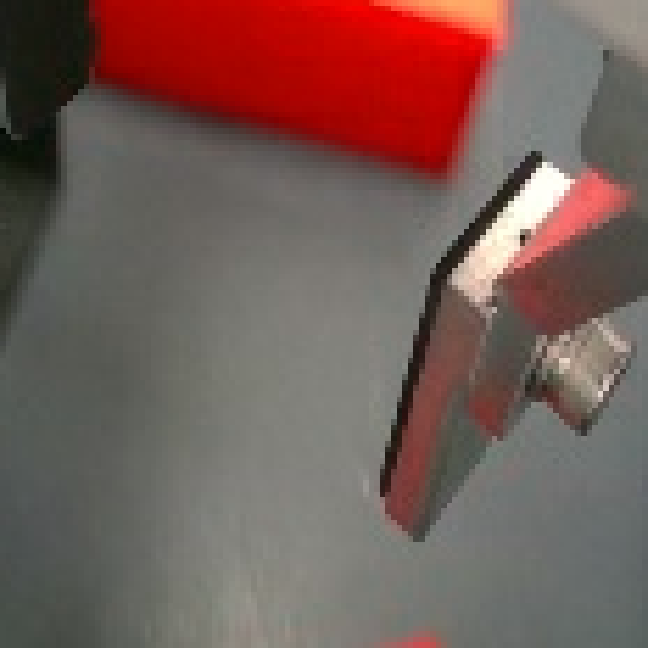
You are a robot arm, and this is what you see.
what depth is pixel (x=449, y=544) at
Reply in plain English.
About 0.261 m.
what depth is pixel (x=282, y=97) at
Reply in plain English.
About 0.317 m.
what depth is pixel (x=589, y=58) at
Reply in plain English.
About 0.379 m.
